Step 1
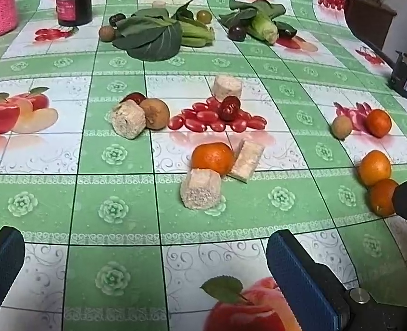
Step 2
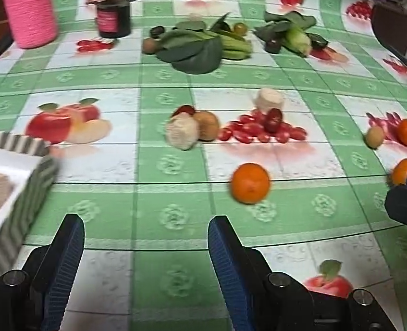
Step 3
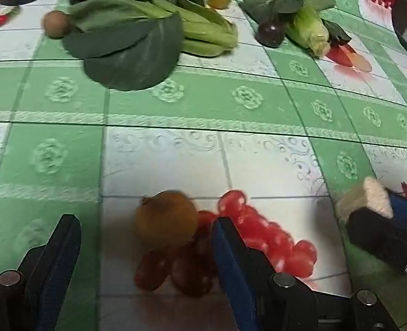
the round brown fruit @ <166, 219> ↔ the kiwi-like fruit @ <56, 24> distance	7 inches
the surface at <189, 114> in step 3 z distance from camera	7 inches
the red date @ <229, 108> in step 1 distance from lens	11 inches
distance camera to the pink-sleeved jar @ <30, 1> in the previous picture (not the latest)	13 inches
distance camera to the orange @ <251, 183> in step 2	9 inches
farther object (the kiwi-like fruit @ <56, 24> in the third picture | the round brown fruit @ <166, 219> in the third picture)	The kiwi-like fruit
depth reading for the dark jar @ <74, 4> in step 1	14 inches
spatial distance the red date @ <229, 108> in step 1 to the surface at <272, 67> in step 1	6 inches
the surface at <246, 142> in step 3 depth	7 inches
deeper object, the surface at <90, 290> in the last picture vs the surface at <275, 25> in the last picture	The surface at <275, 25> in the last picture
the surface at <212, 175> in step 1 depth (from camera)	8 inches
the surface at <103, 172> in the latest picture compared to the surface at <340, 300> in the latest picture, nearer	The surface at <340, 300> in the latest picture
